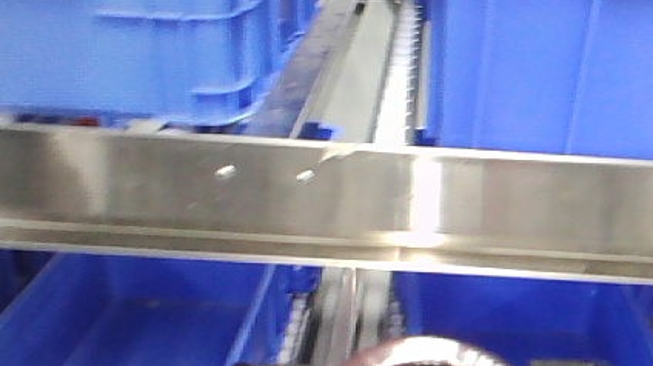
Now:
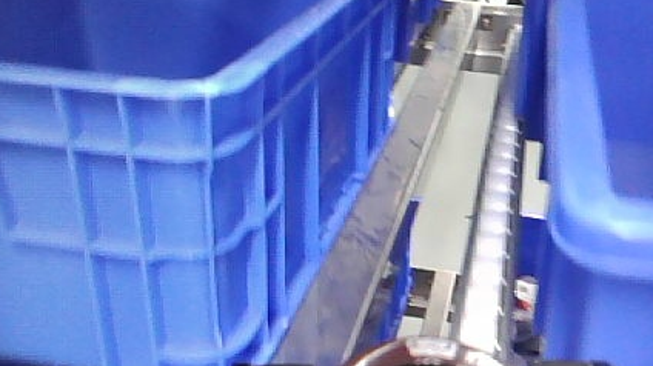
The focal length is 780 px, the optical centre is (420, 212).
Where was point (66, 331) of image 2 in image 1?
[130, 82]
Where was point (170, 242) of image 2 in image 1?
[199, 9]
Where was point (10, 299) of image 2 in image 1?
[92, 61]
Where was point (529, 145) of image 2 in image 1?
[424, 25]
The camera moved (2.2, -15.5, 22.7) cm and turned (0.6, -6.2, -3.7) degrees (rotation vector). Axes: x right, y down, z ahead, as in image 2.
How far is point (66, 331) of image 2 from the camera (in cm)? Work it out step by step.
Same point in image 1: (130, 82)
Lens distortion: small
Corrected for the turn = (130, 82) rotated by (-0.6, 6.2, 3.7) degrees = (231, 79)
Parallax in y = 79 - 331 = -252 px
Pixels from centre = 79 - 212 = -133 px
Depth = (focal length · move down - pixels from centre · move ahead) / parallax = (780 · (-15.5) - (-133) · 22.7) / (-252) = (-12090 - (-3019.1)) / (-252) = -9070.9 / (-252) = 36.0 cm
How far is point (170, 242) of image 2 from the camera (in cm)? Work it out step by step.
Same point in image 1: (199, 9)
Lens distortion: small
Corrected for the turn = (199, 9) rotated by (-0.6, 6.2, 3.7) degrees = (301, 12)
Parallax in y = 12 - 242 = -230 px
Pixels from centre = 12 - 212 = -200 px
Depth = (focal length · move down - pixels from centre · move ahead) / parallax = (780 · (-15.5) - (-200) · 22.7) / (-230) = (-12090 - (-4540)) / (-230) = -7550 / (-230) = 32.8 cm
